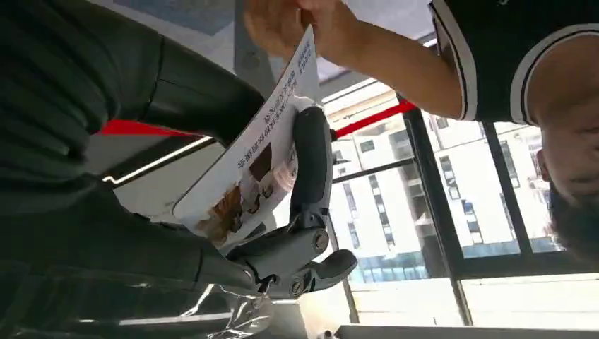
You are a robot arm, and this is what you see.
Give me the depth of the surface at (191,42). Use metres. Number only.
1.928
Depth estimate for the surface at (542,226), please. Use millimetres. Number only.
2410
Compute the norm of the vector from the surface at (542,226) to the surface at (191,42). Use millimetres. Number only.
2952
